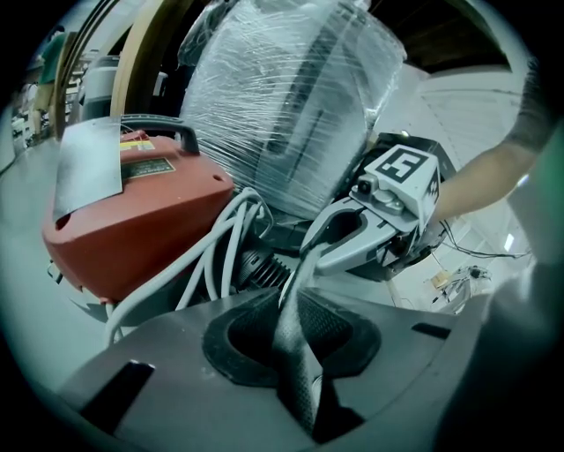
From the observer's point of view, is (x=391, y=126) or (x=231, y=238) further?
(x=391, y=126)

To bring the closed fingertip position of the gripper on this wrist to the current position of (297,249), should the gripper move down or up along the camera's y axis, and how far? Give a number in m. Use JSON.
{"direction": "down", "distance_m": 0.067}

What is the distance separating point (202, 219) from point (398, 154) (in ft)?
0.723

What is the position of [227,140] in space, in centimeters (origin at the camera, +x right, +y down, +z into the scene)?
(-16.5, -24.6, 33.3)

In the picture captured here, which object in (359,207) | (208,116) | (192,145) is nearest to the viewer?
(192,145)

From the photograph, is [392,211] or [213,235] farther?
[392,211]

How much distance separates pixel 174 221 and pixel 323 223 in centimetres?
15.6

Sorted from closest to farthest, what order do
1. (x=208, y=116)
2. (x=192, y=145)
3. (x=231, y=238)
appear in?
(x=231, y=238) → (x=192, y=145) → (x=208, y=116)

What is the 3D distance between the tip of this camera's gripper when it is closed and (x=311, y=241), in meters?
0.065

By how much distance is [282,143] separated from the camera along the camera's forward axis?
345 mm

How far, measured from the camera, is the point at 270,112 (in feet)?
0.955

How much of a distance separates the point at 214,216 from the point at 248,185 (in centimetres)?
35.0

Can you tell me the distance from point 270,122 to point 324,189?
0.920 ft

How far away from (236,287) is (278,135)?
0.378 metres

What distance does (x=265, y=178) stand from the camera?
1.341 feet

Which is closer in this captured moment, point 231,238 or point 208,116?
point 231,238

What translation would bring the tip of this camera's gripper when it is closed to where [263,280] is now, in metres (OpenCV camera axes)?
(-0.028, -0.001, 0.011)

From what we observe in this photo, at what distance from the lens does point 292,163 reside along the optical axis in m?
0.386

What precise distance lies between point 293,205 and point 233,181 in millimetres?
222

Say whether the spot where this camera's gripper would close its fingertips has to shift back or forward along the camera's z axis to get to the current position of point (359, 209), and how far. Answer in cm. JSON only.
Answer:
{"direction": "forward", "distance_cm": 4.9}

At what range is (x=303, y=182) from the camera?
42.9 cm

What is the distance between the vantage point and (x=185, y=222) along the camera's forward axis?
7.5 centimetres

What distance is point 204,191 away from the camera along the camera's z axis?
0.288ft

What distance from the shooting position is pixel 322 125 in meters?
0.320

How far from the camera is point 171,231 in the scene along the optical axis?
0.068 meters

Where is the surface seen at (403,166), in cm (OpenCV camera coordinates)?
(13.4, -6.7, 11.4)

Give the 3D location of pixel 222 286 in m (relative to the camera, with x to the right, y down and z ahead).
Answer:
(-0.050, 0.049, 0.096)
